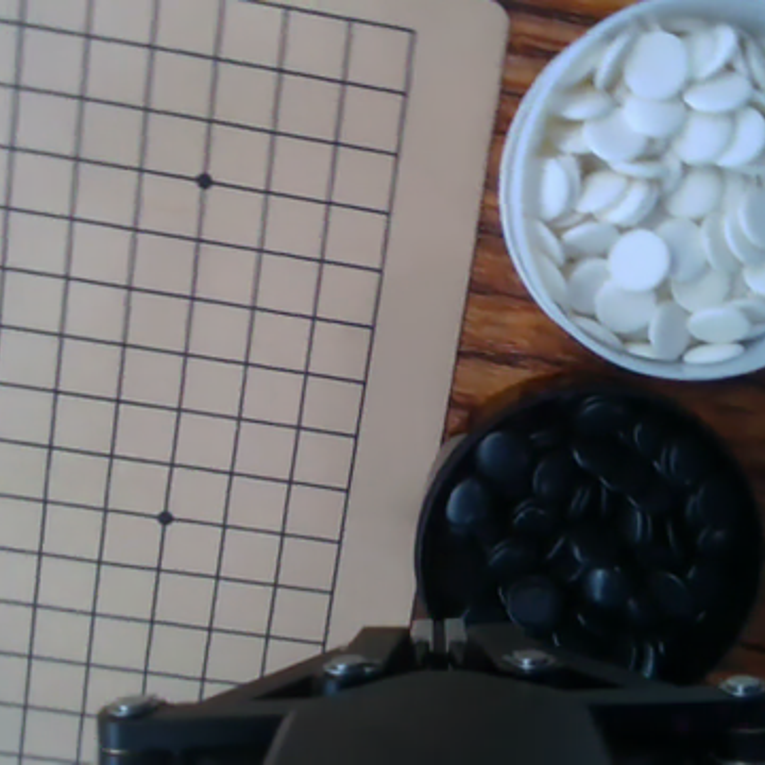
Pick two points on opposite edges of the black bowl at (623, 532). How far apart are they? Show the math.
True span ≈ 12.5 cm
Edges: (436, 475), (762, 565)
Apparent span = √((762 - 436)² + (565 - 475)²) = 338 px
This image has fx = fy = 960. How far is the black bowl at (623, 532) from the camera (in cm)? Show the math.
Depth = focal length · true span / apparent span = 960 · 12.5 / 338 = 35.5 cm
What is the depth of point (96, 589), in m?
0.389
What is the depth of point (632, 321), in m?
0.339
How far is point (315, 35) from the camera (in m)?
0.355
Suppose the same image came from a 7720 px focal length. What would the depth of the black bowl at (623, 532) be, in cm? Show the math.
Depth = focal length · true span / apparent span = 7720 · 12.5 / 338 = 285.5 cm
